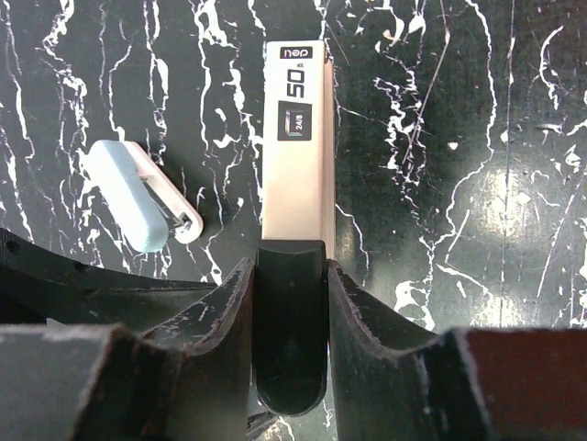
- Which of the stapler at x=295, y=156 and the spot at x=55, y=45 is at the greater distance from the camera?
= spot at x=55, y=45
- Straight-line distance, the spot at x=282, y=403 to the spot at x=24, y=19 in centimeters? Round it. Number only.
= 42
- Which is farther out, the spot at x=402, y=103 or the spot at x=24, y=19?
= spot at x=24, y=19
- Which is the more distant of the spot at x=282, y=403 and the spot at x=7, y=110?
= spot at x=7, y=110
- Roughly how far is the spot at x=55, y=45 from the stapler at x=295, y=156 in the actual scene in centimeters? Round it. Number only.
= 33
